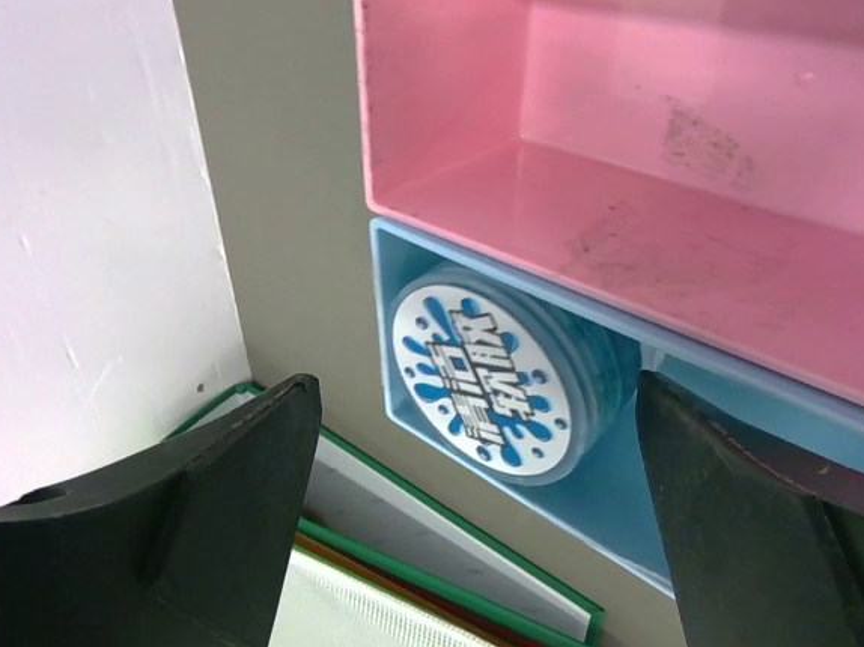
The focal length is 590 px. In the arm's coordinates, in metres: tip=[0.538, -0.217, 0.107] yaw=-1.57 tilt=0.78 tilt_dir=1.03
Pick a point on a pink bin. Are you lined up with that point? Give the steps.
Pink bin: at (696, 137)
Spot straight below the gripper: (487, 379)
Offset right in the image ≈ 0.018 m
Offset up in the image ≈ 0.052 m
Image right, in the arm's axes = (cos(yaw), sin(yaw)) = (cos(-1.57), sin(-1.57)) = (0.001, -1.000)
Image up, in the arm's axes = (-sin(yaw), cos(yaw)) = (1.000, 0.001)
Move = offset right × image right + offset up × image up = 0.018 × (0.001, -1.000) + 0.052 × (1.000, 0.001) = (0.052, -0.018) m
Target = tip + move = (0.538, -0.217) + (0.052, -0.018) = (0.590, -0.235) m
Distance to move = √(0.052² + (-0.018)²) = 0.055 m
Lined up (within 0.02 m)? 0.055 ≥ 0.02, so no
